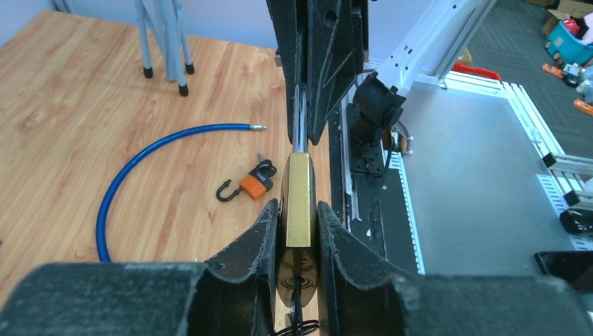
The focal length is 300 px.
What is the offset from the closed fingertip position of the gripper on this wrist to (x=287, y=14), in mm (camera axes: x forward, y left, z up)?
(48, 8, 120)

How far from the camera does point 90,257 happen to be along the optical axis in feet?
1.388

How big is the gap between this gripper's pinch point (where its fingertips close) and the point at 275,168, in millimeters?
410

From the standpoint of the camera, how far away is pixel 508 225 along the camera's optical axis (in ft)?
1.951

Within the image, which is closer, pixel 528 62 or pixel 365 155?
pixel 365 155

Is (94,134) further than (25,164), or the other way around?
(94,134)

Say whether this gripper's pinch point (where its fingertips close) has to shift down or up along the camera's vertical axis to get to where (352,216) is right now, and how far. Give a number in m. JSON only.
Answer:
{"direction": "down", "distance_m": 0.065}

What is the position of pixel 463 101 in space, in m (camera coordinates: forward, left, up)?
(0.823, -0.444, 0.189)

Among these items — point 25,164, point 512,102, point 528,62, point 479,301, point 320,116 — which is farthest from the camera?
point 528,62

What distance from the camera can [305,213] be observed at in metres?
0.109

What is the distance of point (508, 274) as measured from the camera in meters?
0.528

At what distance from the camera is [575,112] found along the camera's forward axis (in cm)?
251.0

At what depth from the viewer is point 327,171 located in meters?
0.593

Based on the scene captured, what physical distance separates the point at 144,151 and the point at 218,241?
0.217 metres

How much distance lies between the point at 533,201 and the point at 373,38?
1.789 ft

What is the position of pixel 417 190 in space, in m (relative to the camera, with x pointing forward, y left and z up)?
(0.606, -0.232, -0.039)

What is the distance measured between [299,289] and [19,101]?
710 mm

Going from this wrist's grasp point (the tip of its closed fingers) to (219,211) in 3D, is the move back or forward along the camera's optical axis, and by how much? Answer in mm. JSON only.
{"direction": "forward", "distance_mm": 353}

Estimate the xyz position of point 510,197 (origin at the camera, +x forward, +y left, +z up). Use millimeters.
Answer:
(641, -445, -56)

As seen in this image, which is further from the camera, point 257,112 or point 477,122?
point 477,122

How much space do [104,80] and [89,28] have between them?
0.206 metres

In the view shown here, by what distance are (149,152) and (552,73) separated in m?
3.634

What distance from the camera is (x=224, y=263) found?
0.074 meters

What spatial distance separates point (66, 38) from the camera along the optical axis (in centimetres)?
68.4

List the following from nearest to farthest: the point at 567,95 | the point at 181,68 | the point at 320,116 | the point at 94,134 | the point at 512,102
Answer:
the point at 320,116 < the point at 94,134 < the point at 181,68 < the point at 512,102 < the point at 567,95

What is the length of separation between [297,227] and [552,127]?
2.953 metres

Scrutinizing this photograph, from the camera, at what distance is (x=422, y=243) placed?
535 mm
